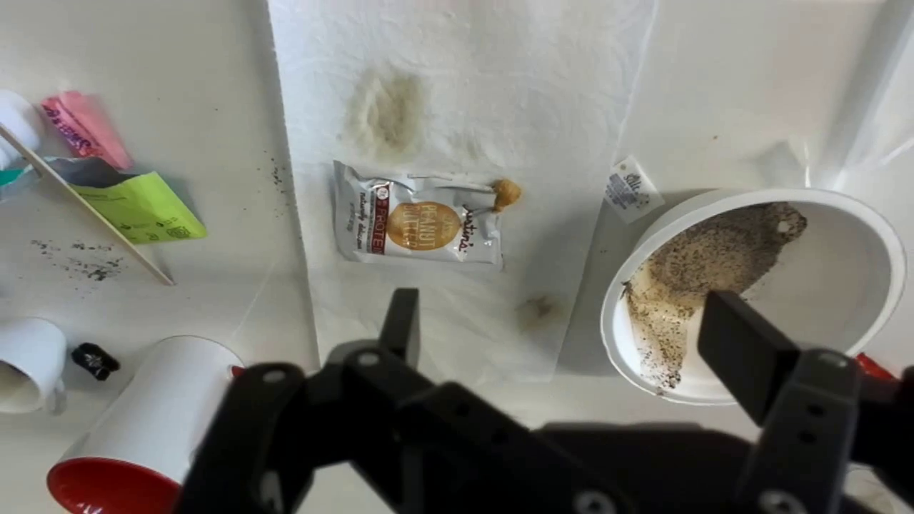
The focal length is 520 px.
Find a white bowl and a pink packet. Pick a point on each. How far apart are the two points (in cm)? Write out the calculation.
White bowl: at (826, 295), depth: about 30.5 cm
Pink packet: at (74, 113), depth: about 27.9 cm
Gap in the image plane: about 43.0 cm
Depth gap = 30.5 - 27.9 = 2.6 cm
Total distance = sqrt(gap in the image plane^2 + depth gap^2) = sqrt(43.0^2 + 2.6^2) = 43.1 cm
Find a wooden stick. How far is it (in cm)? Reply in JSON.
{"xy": [36, 161], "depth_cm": 26.7}
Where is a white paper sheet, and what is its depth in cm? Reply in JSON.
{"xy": [525, 65], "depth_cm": 26.4}
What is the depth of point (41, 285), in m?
0.365
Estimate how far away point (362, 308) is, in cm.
36.6
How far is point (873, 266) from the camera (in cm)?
27.5
